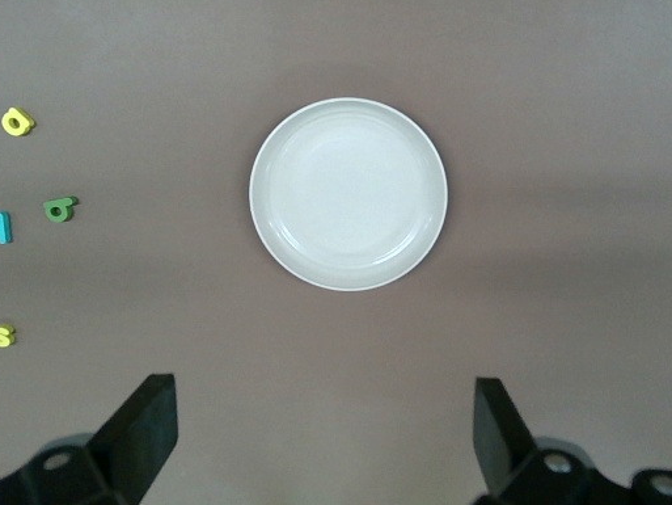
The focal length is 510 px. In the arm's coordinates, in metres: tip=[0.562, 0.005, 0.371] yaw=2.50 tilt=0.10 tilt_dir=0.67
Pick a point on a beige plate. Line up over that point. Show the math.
Beige plate: at (347, 193)
Where the gripper would land: (358, 187)
Error right in the picture ~ -0.011 m
Error up in the picture ~ -0.007 m
Picture right, in the arm's axes = (cos(yaw), sin(yaw)) = (cos(2.50), sin(2.50)) = (-0.801, 0.598)
Picture up, in the arm's axes = (-sin(yaw), cos(yaw)) = (-0.598, -0.801)
Move = error right * picture right + error up * picture up = -0.011 * (-0.801, 0.598) + (-0.007) * (-0.598, -0.801) = (0.013, -0.001) m
New position = tip + move = (0.562, 0.005) + (0.013, -0.001) = (0.575, 0.004) m
Distance to move = sqrt(0.013**2 + (-0.001)**2) = 0.013 m
Lined up to begin with (within 0.02 m)? 0.013 < 0.02, so yes
